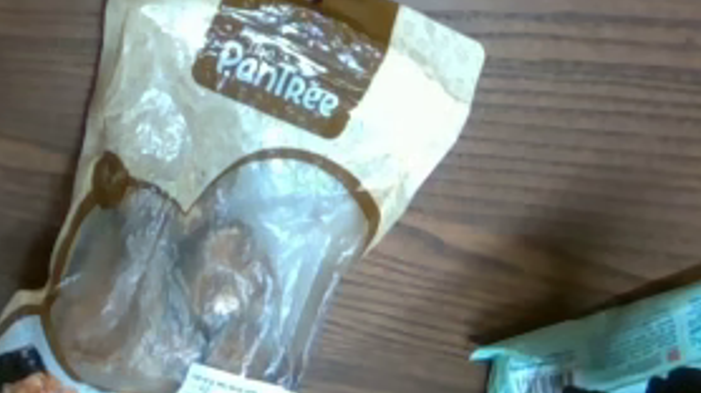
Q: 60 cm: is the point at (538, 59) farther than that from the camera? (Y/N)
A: N
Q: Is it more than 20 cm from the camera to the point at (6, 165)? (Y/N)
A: Y
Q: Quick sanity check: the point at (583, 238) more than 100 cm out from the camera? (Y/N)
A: N
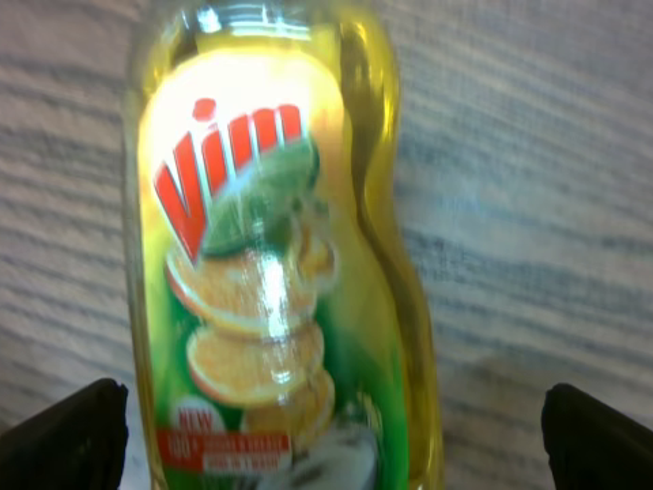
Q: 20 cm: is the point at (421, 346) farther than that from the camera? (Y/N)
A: N
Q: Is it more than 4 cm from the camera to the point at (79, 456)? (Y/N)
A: Y
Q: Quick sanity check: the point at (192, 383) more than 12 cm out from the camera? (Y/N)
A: N
